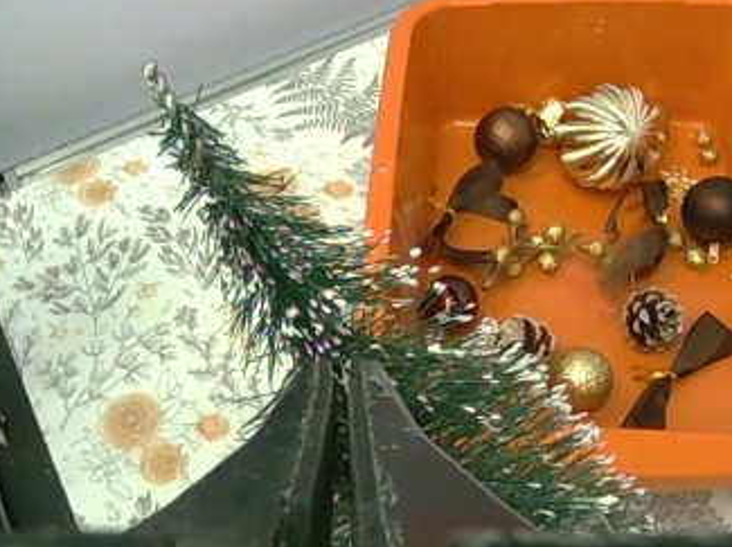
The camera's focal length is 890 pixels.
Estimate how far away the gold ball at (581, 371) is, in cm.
52.3
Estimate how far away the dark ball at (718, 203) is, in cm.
61.6
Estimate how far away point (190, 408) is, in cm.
58.0
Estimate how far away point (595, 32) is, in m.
0.659
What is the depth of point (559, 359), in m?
0.542
